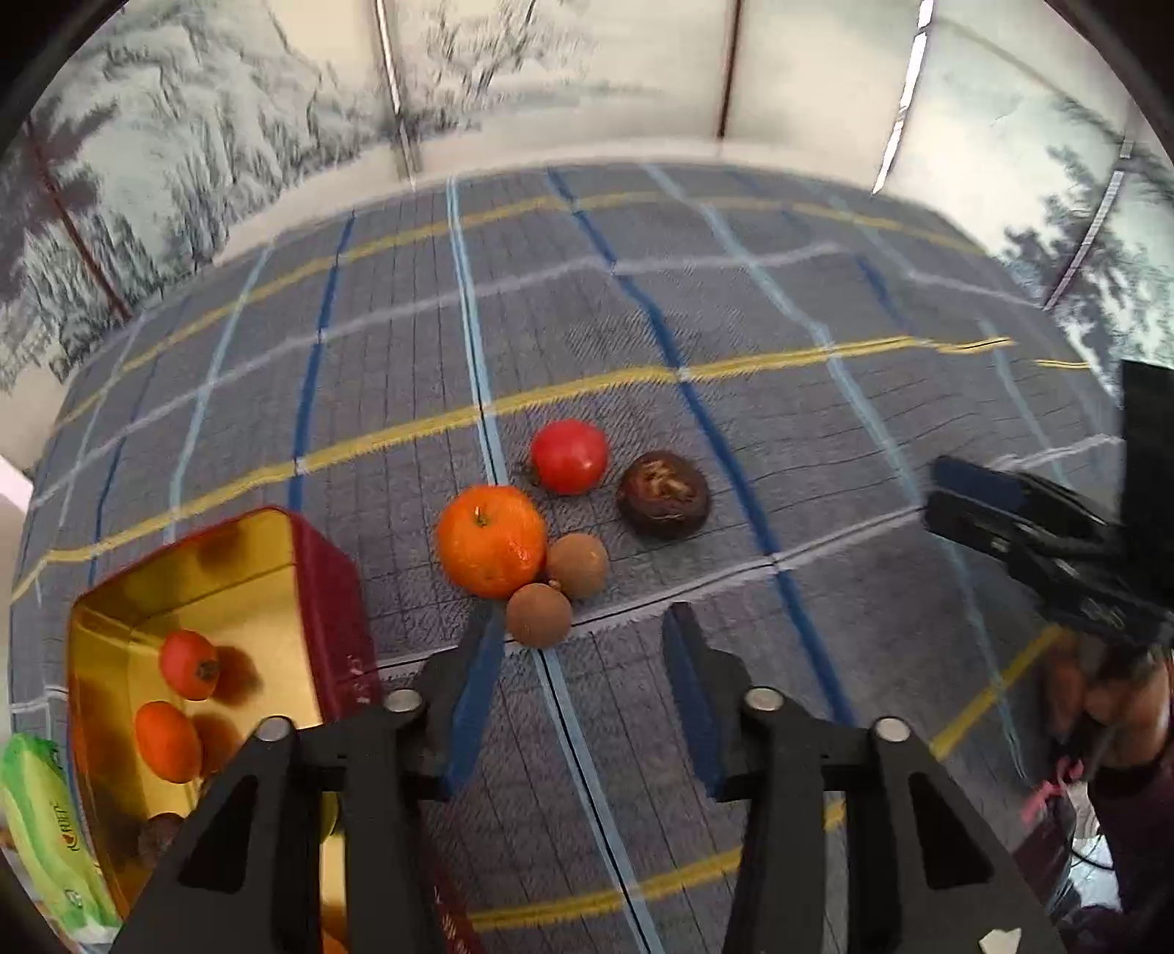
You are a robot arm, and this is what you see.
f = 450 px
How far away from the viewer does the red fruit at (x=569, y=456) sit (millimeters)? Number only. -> 178
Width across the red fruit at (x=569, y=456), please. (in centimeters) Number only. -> 3.3
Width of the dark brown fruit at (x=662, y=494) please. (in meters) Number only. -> 0.038
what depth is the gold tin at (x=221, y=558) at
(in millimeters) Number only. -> 147
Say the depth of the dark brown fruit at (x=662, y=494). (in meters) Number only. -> 0.172
